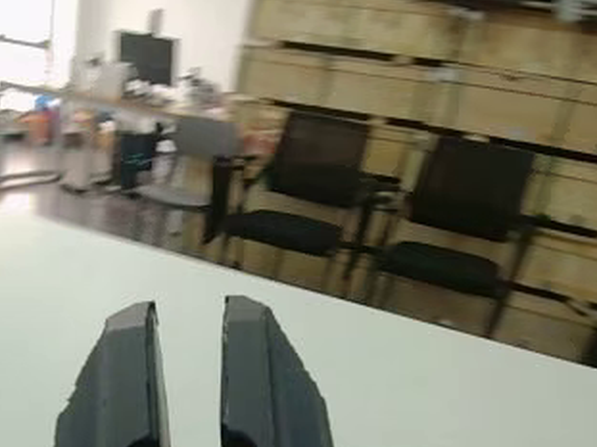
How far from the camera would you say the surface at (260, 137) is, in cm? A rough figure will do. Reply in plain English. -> The surface at (260, 137) has a depth from the camera of 320 cm.
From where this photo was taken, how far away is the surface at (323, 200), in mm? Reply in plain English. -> In this image, the depth of the surface at (323, 200) is roughly 2790 mm.
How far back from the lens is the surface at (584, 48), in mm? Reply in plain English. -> Seen from the camera, the surface at (584, 48) lies at a depth of 2953 mm.
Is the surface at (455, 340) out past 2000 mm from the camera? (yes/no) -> No
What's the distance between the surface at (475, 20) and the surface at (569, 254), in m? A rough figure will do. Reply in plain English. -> The estimated distance from the surface at (569, 254) to the surface at (475, 20) is 1.18 m.
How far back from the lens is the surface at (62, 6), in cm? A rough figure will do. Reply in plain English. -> Measured from the camera, the surface at (62, 6) is 499 cm away.
